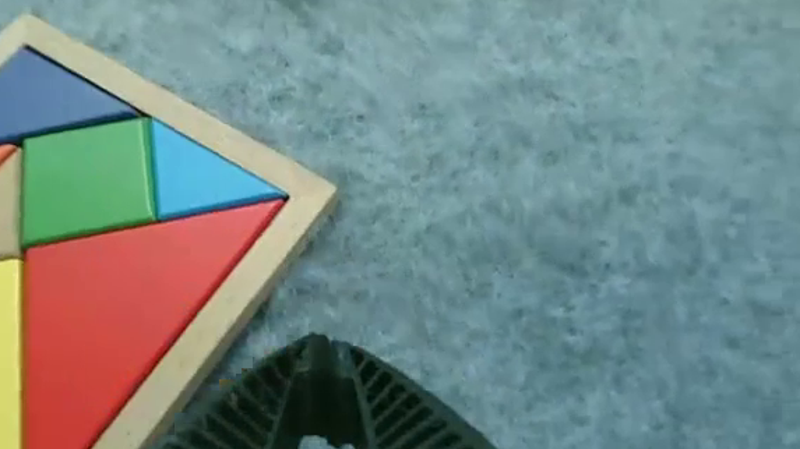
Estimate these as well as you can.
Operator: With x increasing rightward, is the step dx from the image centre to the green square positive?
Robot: no
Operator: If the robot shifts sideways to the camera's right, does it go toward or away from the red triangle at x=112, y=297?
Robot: away from
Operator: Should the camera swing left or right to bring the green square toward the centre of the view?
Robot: left
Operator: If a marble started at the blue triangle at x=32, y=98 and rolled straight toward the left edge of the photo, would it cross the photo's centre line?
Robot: no
